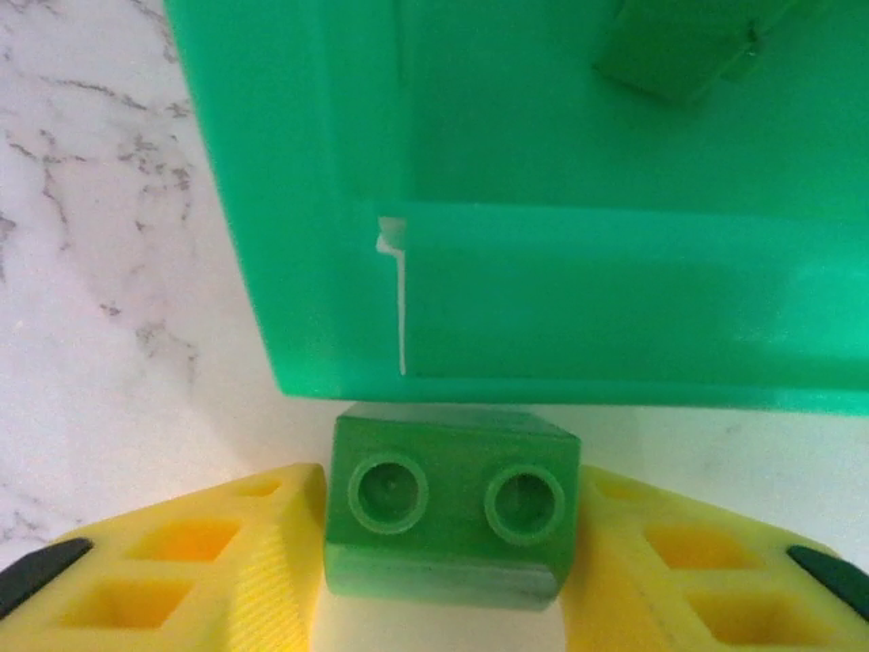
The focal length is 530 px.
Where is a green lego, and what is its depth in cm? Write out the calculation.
Pixel: (454, 501)
Edge pixels: (330, 494), (576, 515)
Size in the image = √((576 − 330)² + (515 − 494)²) = 247 px
Physical size ≈ 3.0 cm
Depth = focal length × physical size ÷ size in the image = 530 × 3.0 ÷ 247 = 6.4 cm
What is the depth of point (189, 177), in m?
0.10
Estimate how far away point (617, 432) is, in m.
0.10
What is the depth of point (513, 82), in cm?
9.7
